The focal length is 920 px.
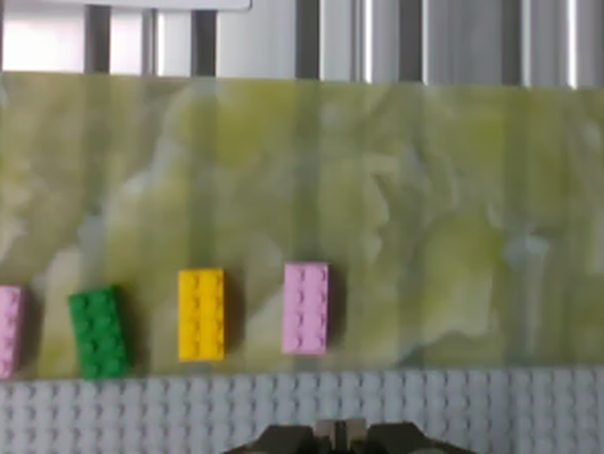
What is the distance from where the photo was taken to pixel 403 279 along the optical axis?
0.348 meters

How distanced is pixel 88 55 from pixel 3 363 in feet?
0.383

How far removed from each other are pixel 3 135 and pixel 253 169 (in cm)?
9.4

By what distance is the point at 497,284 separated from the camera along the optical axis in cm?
34.7

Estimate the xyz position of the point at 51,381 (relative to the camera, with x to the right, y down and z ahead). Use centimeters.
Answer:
(-9.1, 5.6, 34.7)

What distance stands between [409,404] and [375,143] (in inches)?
3.88

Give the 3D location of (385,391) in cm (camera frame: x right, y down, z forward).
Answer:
(3.1, 6.1, 34.5)

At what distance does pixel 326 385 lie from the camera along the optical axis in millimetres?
344

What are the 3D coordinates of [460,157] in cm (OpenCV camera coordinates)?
(6.1, -2.6, 34.8)

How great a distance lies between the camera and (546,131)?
34.7 cm

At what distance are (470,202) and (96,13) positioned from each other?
6.29 inches

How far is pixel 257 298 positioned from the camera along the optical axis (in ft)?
1.144

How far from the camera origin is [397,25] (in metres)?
0.350

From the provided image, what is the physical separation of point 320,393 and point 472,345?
0.198 feet

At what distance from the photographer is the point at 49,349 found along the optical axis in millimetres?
350

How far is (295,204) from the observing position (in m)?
0.349

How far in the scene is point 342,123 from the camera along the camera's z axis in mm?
349

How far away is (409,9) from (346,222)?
8.6 centimetres
